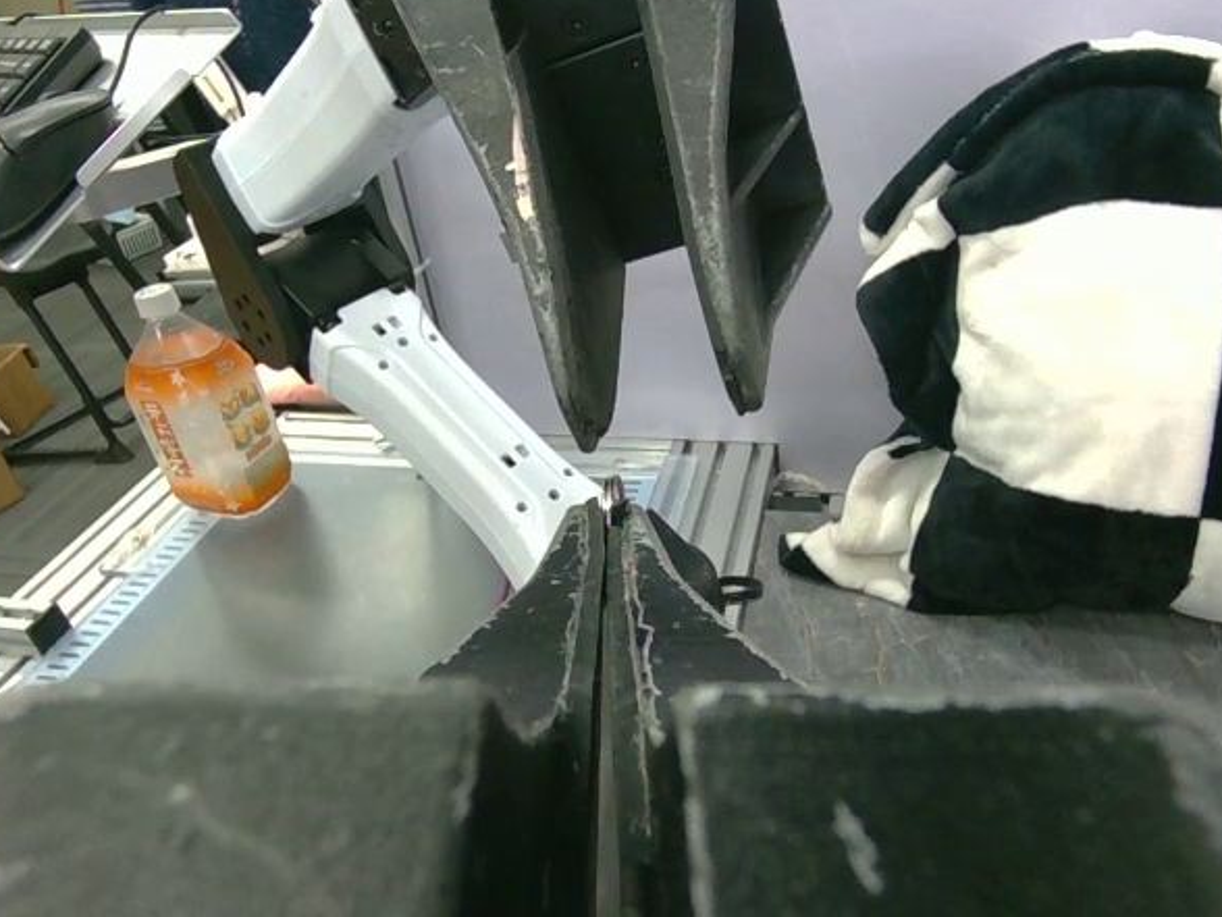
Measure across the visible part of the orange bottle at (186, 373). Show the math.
True size ≈ 20.1 cm
Endpoints: (147, 287), (250, 512)
Apparent size = sqrt((250 - 147)^2 + (512 - 287)^2) = 247 px
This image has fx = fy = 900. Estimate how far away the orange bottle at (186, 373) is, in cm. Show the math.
Distance from the camera = focal length * true size / apparent size = 900 * 20.1 / 247 = 73.2 cm
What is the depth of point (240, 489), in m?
0.758
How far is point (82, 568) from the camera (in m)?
0.744
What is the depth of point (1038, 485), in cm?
49.7
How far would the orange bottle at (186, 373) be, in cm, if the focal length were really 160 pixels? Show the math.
Distance from the camera = focal length * true size / apparent size = 160 * 20.1 / 247 = 13.0 cm
